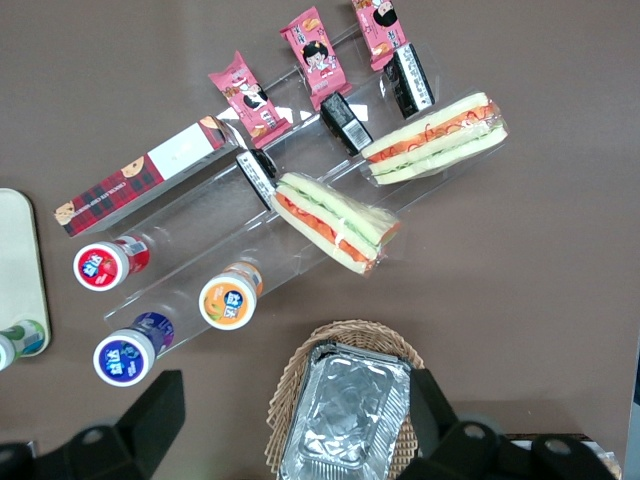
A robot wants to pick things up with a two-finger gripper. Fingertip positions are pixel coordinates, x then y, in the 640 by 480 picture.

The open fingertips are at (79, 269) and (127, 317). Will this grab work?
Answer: No

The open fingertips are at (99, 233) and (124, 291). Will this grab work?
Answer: Yes

